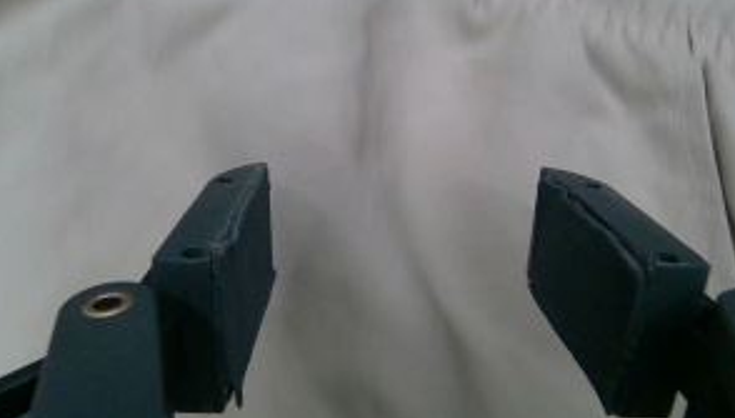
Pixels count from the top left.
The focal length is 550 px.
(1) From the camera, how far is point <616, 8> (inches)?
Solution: Maybe 7.5 inches.
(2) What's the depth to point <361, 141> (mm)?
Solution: It's roughly 161 millimeters from the lens.
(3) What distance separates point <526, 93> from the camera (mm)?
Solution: Approximately 169 millimeters.
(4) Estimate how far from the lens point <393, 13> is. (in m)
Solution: It's about 0.186 meters away.
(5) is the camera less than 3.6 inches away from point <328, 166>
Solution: no
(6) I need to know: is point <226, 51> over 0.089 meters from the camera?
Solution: yes
